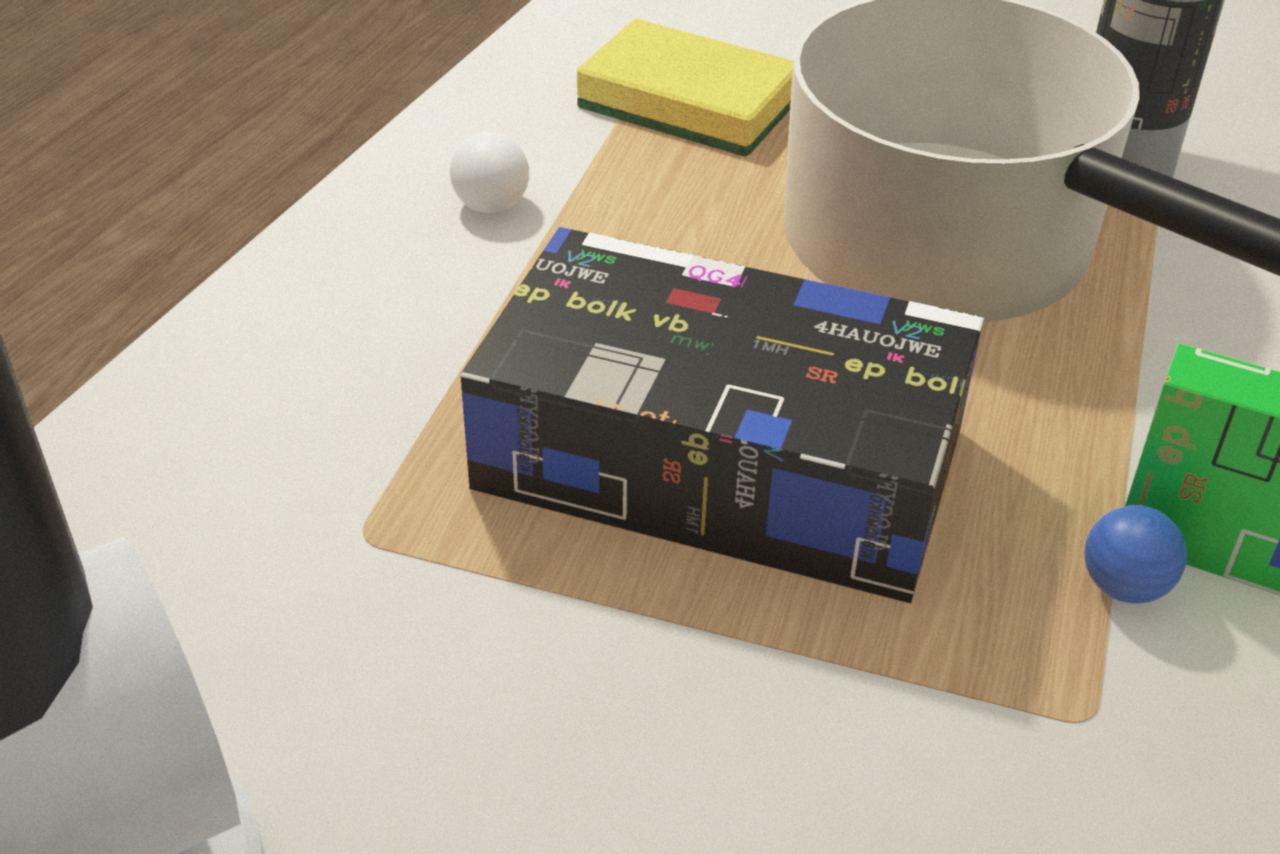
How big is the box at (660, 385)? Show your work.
Physical size ≈ 19.9 cm
Edge pixels: (483, 340), (951, 461)
Apparent size = sqrt((951 - 483)^2 + (461 - 340)^2) = 483 px
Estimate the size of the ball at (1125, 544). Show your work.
Physical size ≈ 3.9 cm
Edge pixels: (1100, 519), (1170, 589)
Apparent size = sqrt((1170 - 1100)^2 + (589 - 519)^2) = 99 px
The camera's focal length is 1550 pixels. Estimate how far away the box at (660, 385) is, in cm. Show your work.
Depth = focal length * physical size / apparent size = 1550 * 19.9 / 483 = 63.9 cm
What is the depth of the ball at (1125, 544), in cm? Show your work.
Depth = focal length * physical size / apparent size = 1550 * 3.9 / 99 = 61.1 cm
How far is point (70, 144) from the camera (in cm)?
247.8
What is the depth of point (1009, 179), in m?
0.718
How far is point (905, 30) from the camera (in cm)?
84.6
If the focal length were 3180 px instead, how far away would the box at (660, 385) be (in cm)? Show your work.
Depth = focal length * physical size / apparent size = 3180 * 19.9 / 483 = 131.0 cm
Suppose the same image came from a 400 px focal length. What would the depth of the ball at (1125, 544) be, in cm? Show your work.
Depth = focal length * physical size / apparent size = 400 * 3.9 / 99 = 15.8 cm
